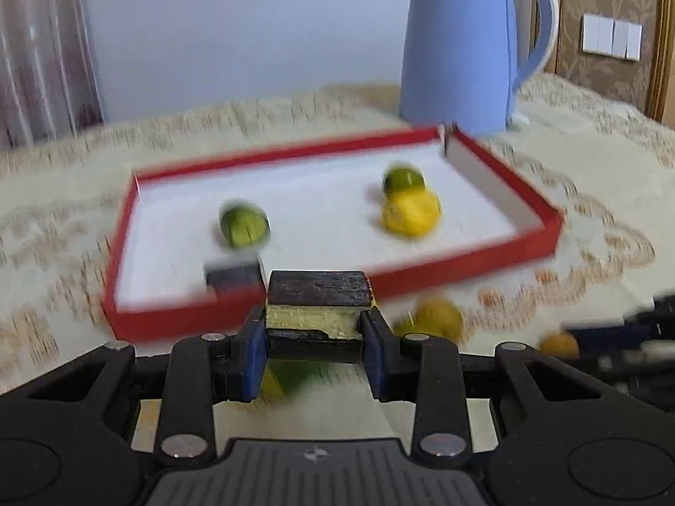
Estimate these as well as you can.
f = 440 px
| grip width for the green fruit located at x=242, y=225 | 3.6 cm |
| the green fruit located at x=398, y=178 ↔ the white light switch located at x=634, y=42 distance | 92.7 cm |
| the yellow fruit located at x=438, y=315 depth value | 23.2 cm |
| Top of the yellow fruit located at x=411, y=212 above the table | 2.9 cm |
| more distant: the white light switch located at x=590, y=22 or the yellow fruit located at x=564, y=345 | the white light switch |
